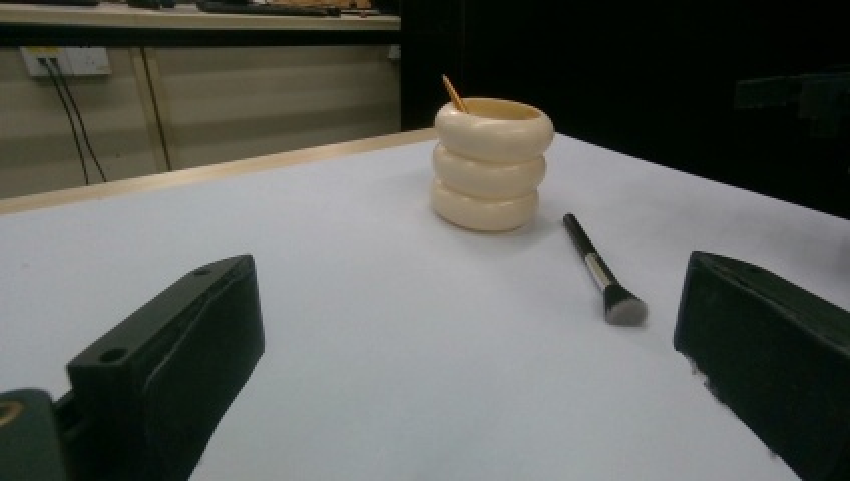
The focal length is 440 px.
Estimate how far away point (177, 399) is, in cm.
6.3
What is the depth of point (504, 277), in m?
0.323
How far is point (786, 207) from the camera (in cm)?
49.0
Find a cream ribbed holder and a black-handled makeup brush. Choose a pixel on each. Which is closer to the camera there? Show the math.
Cream ribbed holder: at (488, 159), depth: about 34.7 cm
Black-handled makeup brush: at (626, 309), depth: about 28.0 cm
Compare the depths: 28.0 < 34.7
Answer: black-handled makeup brush
